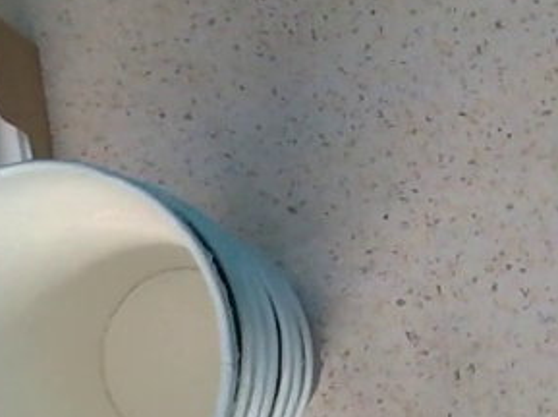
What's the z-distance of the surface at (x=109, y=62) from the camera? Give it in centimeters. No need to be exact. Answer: It's 40 centimeters away.
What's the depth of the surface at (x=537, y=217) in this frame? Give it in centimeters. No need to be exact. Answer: Roughly 34 centimeters.
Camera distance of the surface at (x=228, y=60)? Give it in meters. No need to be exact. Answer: Looks like 0.39 meters.
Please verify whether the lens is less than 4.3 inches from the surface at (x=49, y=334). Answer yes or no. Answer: no
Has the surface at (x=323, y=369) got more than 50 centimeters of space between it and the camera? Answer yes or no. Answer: no
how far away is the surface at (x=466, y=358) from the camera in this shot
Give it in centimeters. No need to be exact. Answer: I'd say 34 centimeters.
